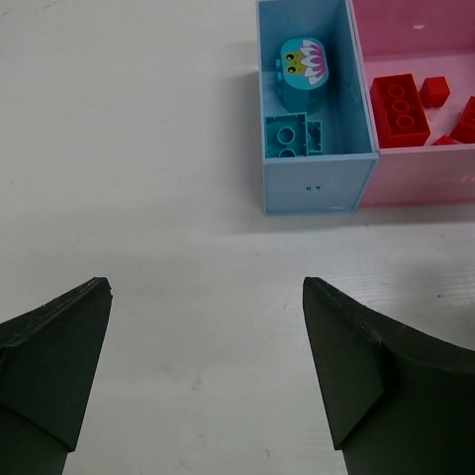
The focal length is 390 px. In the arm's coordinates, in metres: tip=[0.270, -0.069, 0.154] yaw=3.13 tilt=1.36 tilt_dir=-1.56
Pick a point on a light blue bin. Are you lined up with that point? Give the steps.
Light blue bin: pixel (314, 187)
Where the gripper would land if lowered vertically: (233, 356)
Offset right in the picture: about 0.065 m
Offset up in the picture: about 0.109 m
Picture right, in the arm's axes = (cos(yaw), sin(yaw)) = (cos(3.13), sin(3.13)) = (-1.000, 0.012)
Picture up, in the arm's axes = (-sin(yaw), cos(yaw)) = (-0.012, -1.000)
Move = offset right * picture right + offset up * picture up = 0.065 * (-1.000, 0.012) + 0.109 * (-0.012, -1.000) = (-0.066, -0.108) m
Target = tip + move = (0.270, -0.069) + (-0.066, -0.108) = (0.204, -0.177) m
Length of the move = sqrt((-0.066)^2 + (-0.108)^2) = 0.127 m
Lined up (within 0.02 m)? 0.127 >= 0.02, so no
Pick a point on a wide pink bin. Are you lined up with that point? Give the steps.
Wide pink bin: pixel (453, 178)
Where the gripper would land if lowered vertically: (233, 356)
Offset right in the picture: about 0.163 m
Offset up in the picture: about 0.110 m
Picture right, in the arm's axes = (cos(yaw), sin(yaw)) = (cos(3.13), sin(3.13)) = (-1.000, 0.012)
Picture up, in the arm's axes = (-sin(yaw), cos(yaw)) = (-0.012, -1.000)
Move = offset right * picture right + offset up * picture up = 0.163 * (-1.000, 0.012) + 0.110 * (-0.012, -1.000) = (-0.164, -0.108) m
Target = tip + move = (0.270, -0.069) + (-0.164, -0.108) = (0.106, -0.177) m
Length of the move = sqrt((-0.164)^2 + (-0.108)^2) = 0.196 m
Lined up (within 0.02 m)? 0.196 >= 0.02, so no
